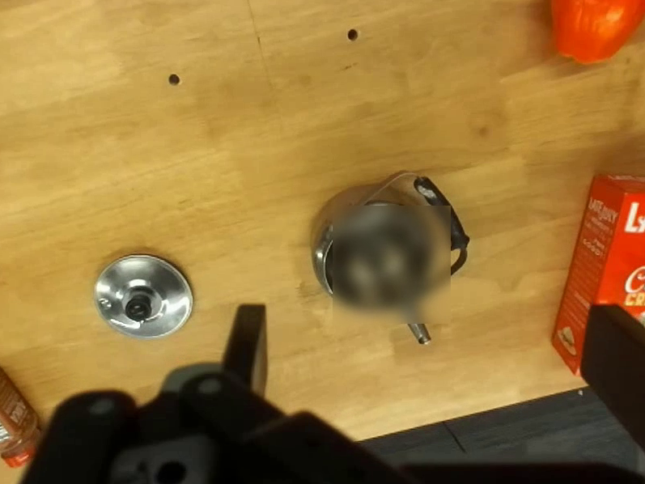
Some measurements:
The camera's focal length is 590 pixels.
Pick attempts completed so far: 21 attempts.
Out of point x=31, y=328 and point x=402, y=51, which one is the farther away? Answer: I think point x=31, y=328.
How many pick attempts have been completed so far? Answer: 21 attempts
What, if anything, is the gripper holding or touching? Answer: The gripper does not appear to be holding or touching anything.
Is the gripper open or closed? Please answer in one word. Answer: Open
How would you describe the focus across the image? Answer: Mostly clear, with a blurred patch near the centre
